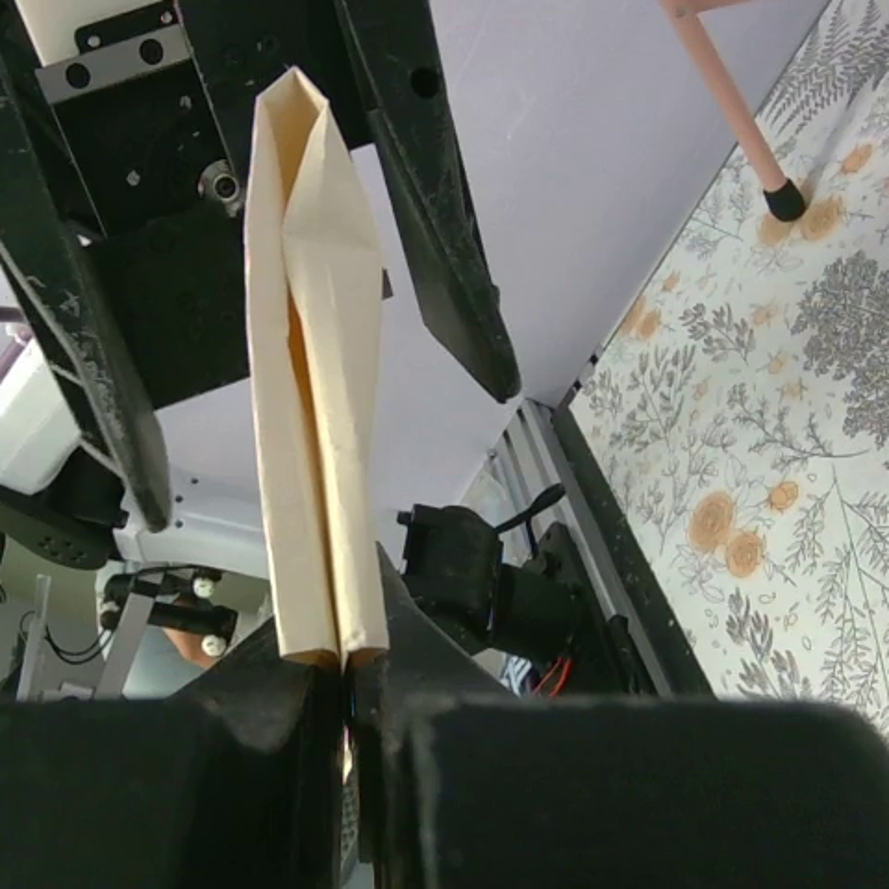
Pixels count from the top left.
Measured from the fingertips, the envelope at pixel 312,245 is 6.0 cm away.
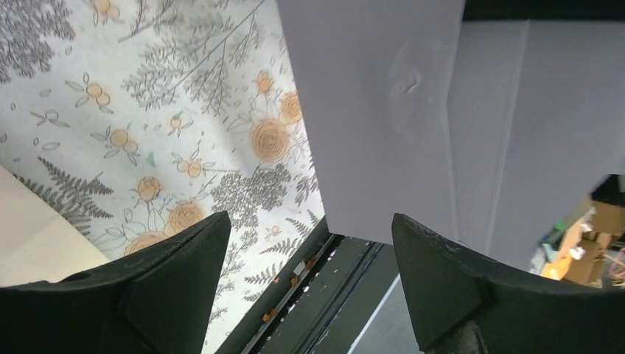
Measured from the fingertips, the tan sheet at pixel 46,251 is 18.7 cm away.
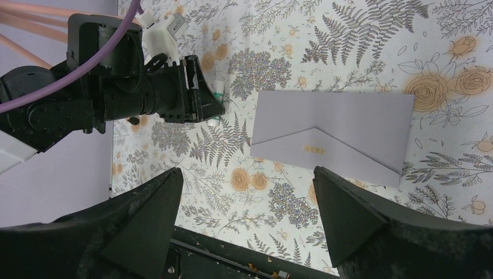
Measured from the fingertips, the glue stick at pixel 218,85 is 35.1 cm away.
